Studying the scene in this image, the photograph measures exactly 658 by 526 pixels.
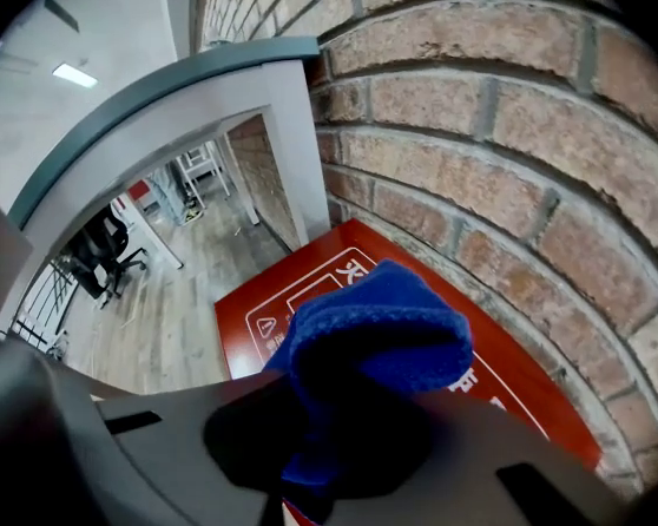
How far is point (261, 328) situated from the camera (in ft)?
0.466

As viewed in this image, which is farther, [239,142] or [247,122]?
[239,142]

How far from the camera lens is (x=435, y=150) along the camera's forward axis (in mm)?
133

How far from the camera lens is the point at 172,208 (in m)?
1.719

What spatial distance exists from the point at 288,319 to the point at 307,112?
0.251 meters

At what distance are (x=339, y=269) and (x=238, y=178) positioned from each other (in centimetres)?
140.3

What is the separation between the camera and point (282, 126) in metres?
0.194

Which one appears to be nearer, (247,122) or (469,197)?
(469,197)

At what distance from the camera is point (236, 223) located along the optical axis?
4.820 ft

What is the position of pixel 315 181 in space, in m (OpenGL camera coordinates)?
(-0.020, 0.127, -0.264)

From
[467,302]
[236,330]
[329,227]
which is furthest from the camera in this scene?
[329,227]

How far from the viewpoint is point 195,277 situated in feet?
3.562

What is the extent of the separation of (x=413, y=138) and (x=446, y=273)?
149 mm

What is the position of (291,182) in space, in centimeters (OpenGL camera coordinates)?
(-5.3, 11.9, -24.8)

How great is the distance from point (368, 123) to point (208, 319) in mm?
1070

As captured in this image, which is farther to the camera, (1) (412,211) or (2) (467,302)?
(1) (412,211)

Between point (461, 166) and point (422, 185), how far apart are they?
46 millimetres

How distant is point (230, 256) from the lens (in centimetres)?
115.6

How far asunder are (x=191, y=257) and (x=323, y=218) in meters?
1.492

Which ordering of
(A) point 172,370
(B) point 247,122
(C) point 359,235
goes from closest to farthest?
(C) point 359,235 → (B) point 247,122 → (A) point 172,370

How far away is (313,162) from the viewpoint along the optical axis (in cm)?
24.4

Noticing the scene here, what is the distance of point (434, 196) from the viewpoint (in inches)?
6.27

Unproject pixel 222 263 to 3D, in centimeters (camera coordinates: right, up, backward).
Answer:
(-74.1, 0.3, -112.8)
